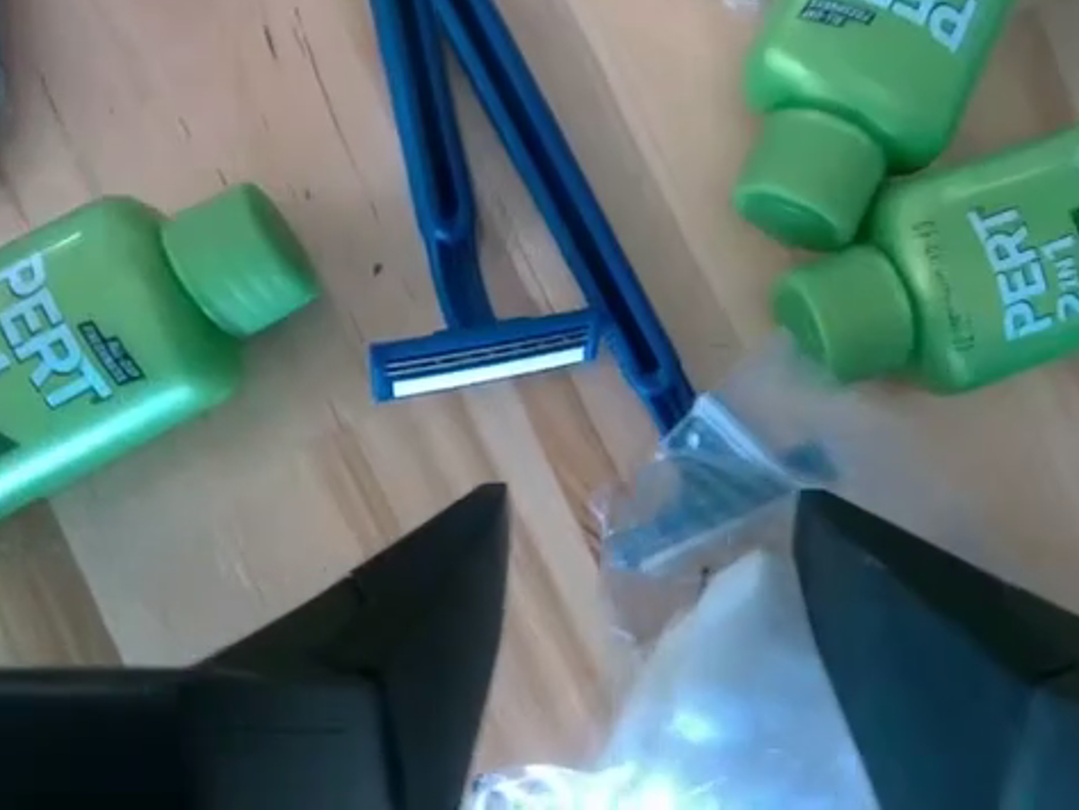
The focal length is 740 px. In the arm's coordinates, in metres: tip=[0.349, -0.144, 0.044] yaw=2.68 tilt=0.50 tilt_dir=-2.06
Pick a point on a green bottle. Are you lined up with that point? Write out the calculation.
Green bottle: at (49, 379)
Going straight down, the gripper lands at: (638, 533)
Error right in the picture ≈ -0.095 m
Error up in the picture ≈ 0.024 m
Picture right, in the arm's axes = (cos(yaw), sin(yaw)) = (cos(2.68), sin(2.68)) = (-0.895, 0.445)
Picture up, in the arm's axes = (-sin(yaw), cos(yaw)) = (-0.445, -0.895)
Move = error right * picture right + error up * picture up = -0.095 * (-0.895, 0.445) + 0.024 * (-0.445, -0.895) = (0.074, -0.064) m
Goal = tip + move = (0.349, -0.144) + (0.074, -0.064) = (0.423, -0.208) m
Length of the move = sqrt(0.074^2 + (-0.064)^2) = 0.098 m
Lined up (within 0.02 m)? 0.098 >= 0.02, so no
